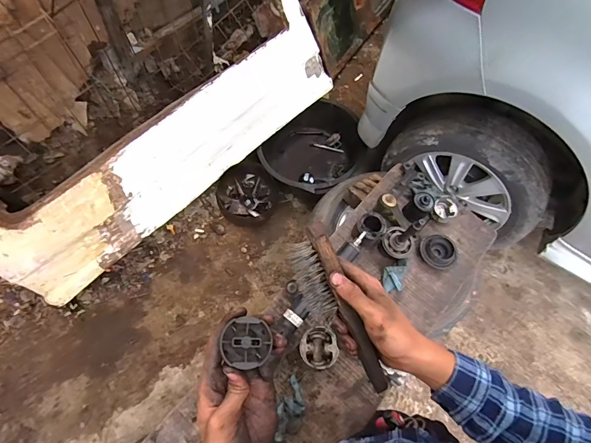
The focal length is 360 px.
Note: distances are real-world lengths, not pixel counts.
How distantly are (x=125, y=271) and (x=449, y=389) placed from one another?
126.3 centimetres

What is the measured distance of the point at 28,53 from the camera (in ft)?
3.09

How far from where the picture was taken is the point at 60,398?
119.0 centimetres

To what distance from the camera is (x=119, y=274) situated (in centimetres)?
135.3

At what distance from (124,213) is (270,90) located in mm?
708

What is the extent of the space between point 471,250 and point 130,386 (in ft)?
3.79

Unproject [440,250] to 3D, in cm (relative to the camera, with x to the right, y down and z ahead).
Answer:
(38.5, 7.7, 97.0)

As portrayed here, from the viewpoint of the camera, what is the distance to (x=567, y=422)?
14.37 inches

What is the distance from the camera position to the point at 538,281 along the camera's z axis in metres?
1.53

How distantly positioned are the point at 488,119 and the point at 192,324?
1.23 m

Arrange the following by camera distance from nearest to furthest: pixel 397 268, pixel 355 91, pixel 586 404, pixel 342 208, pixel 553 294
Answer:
pixel 397 268
pixel 342 208
pixel 586 404
pixel 553 294
pixel 355 91

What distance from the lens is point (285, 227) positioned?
4.977 ft

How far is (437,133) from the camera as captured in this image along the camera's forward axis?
3.903ft

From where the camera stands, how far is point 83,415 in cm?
117.0

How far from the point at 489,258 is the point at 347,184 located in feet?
2.25

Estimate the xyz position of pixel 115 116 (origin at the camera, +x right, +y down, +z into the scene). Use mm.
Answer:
(-670, -393, 1359)

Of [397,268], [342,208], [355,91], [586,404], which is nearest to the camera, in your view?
[397,268]

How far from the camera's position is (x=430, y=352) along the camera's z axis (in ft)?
1.21

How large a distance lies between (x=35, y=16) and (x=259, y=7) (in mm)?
790

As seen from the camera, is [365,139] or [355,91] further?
[355,91]

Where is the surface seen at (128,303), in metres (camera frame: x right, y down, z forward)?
(-0.605, 0.300, 1.325)

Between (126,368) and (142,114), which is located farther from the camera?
(142,114)
